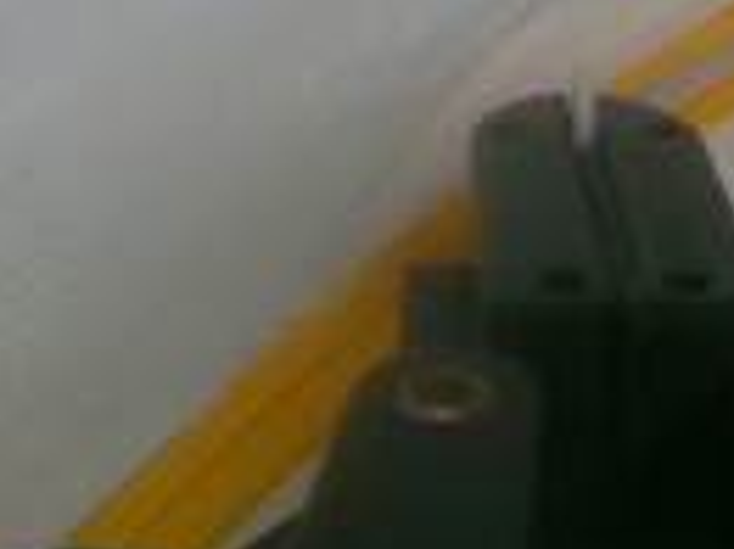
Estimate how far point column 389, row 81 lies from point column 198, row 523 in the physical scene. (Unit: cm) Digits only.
4.5
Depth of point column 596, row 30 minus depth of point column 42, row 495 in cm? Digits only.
2.1
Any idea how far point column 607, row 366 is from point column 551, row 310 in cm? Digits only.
0.5
